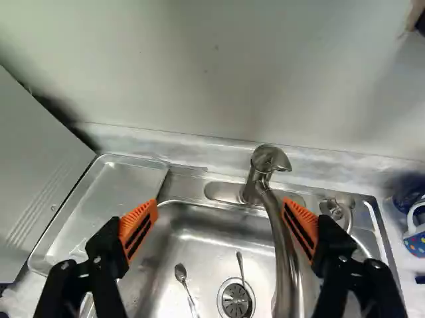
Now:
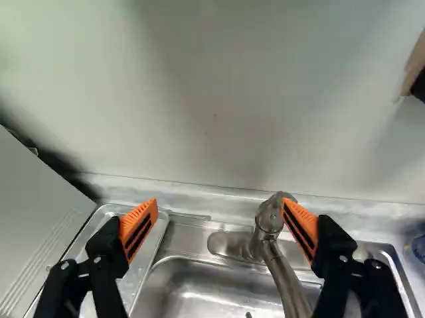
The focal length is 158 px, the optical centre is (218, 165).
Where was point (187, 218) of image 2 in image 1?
[185, 169]
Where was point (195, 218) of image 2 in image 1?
[193, 169]
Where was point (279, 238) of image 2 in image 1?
[271, 187]
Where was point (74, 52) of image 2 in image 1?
out of view
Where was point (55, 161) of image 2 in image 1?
[49, 109]
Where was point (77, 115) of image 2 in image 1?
[69, 50]
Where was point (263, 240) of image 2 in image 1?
[256, 181]
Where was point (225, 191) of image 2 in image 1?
[223, 141]
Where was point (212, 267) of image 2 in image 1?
[209, 210]
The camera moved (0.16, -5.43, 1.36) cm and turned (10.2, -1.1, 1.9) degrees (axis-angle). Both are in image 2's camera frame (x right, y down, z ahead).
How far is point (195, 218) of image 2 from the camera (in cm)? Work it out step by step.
In image 1: (193, 169)
Lens distortion: small
With the camera's turn undone = (193, 169) rotated by (-10.2, 1.1, -1.9) degrees = (196, 198)
Shift in y = 198 - 218 = -20 px
Pixels from centre = 198 - 165 = 33 px
Depth = (focal length * move down - pixels from centre * move ahead) / shift = (158 * (-5.43) - 33 * 1.36) / (-20) = (-857.94 - 44.88) / (-20) = -902.82 / (-20) = 45.1 cm
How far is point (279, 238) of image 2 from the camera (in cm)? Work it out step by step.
In image 1: (271, 187)
Lens distortion: small
With the camera's turn undone = (271, 187) rotated by (-10.2, 1.1, -1.9) degrees = (278, 215)
Shift in y = 215 - 238 = -23 px
Pixels from centre = 215 - 165 = 50 px
Depth = (focal length * move down - pixels from centre * move ahead) / shift = (158 * (-5.43) - 50 * 1.36) / (-23) = (-857.94 - 68) / (-23) = -925.94 / (-23) = 40.3 cm
